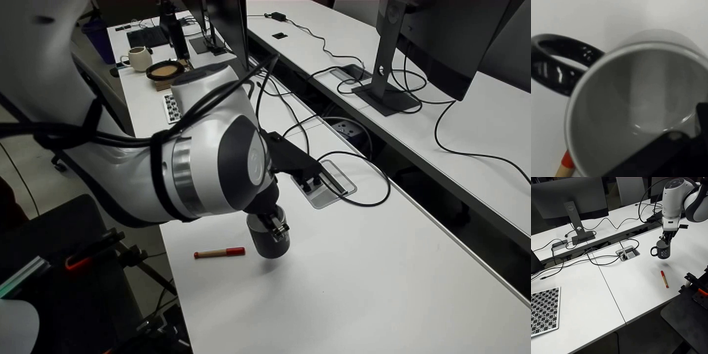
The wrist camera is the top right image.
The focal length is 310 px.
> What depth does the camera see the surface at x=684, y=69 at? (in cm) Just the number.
22.2
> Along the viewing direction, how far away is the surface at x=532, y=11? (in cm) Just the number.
30.4
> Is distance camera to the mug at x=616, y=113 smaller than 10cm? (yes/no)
No
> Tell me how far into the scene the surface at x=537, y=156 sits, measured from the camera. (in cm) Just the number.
33.3
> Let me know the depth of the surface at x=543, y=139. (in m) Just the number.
0.330
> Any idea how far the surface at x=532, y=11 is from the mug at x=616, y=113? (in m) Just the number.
0.146
